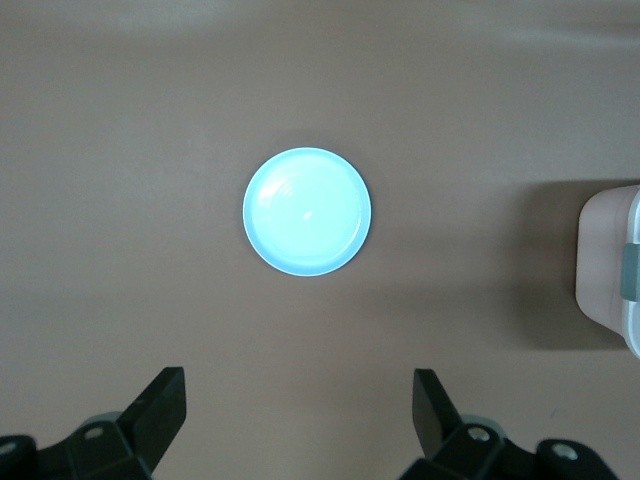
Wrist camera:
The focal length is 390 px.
The real-world width of the empty light blue plate is close to 0.187 m.
The camera depth at the white lidded box is 0.484 m.
